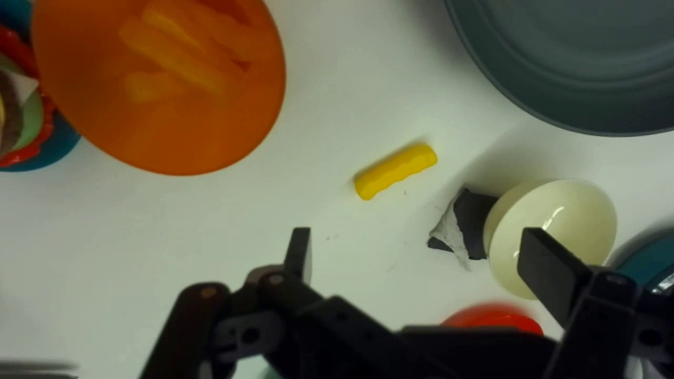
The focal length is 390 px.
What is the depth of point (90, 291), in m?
0.264
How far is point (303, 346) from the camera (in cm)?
9.5
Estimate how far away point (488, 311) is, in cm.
32.7
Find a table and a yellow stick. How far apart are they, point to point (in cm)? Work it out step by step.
Table: pixel (131, 237), depth ≈ 24.7 cm
Yellow stick: pixel (396, 172), depth ≈ 24.1 cm
Offset across the image ≈ 17.3 cm
Depth offset = 24.7 - 24.1 = 0.6 cm
Straight-line distance = sqrt(offset across the image^2 + depth offset^2) = sqrt(17.3^2 + 0.6^2) = 17.3 cm
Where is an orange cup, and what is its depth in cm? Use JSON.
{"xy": [178, 149], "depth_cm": 15.2}
